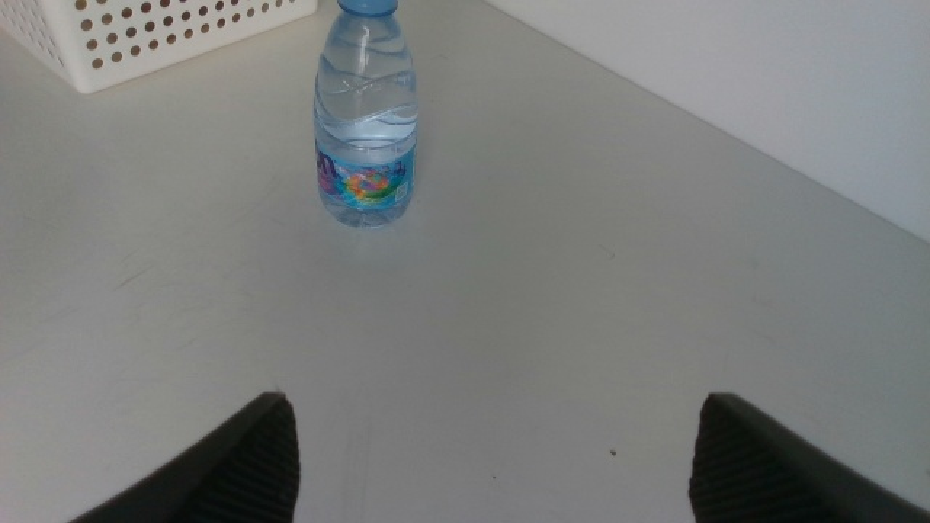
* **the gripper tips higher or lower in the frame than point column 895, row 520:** higher
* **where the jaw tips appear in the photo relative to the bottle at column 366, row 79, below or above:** below
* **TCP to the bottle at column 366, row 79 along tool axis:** 29.3 centimeters
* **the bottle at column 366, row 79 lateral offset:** left by 6.5 centimeters
